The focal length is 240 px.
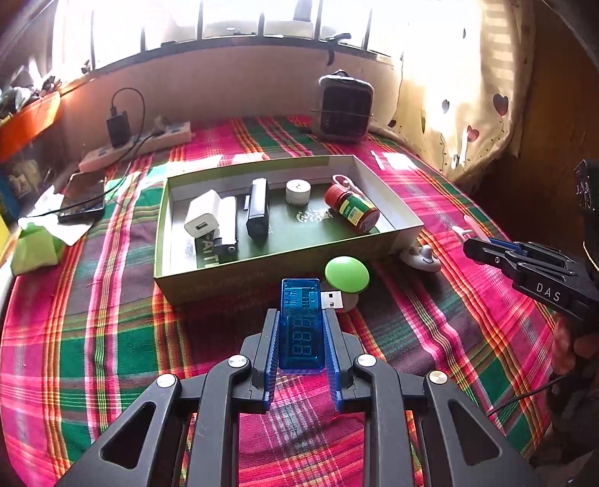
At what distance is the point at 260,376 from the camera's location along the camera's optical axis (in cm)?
6.9

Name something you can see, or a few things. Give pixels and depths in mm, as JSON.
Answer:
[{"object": "small white round container", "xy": [297, 191], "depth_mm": 252}, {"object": "blue USB meter", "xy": [301, 323], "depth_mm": 110}, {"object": "white charger", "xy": [202, 219], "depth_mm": 202}, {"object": "red-lidded jar", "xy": [351, 209], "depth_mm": 228}, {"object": "open green box", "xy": [260, 270], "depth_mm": 169}]

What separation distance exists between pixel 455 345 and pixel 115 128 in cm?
60.6

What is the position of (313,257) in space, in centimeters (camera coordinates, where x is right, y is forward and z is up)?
(1.1, 18.1, -1.0)

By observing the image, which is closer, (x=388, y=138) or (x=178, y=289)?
(x=178, y=289)

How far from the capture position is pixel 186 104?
44.0 cm

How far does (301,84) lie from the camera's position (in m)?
0.498

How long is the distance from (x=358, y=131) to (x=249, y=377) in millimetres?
461

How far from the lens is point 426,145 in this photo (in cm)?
55.1

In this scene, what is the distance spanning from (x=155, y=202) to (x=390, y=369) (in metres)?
0.296

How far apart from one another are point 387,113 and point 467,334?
627 mm

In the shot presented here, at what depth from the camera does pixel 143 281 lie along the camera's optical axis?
0.174 metres

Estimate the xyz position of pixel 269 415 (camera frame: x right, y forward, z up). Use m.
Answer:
(-0.019, 0.118, -0.107)

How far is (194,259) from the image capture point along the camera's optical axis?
19.7cm

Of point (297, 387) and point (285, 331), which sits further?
point (297, 387)

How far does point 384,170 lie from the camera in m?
0.369

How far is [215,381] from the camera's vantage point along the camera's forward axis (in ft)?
0.209
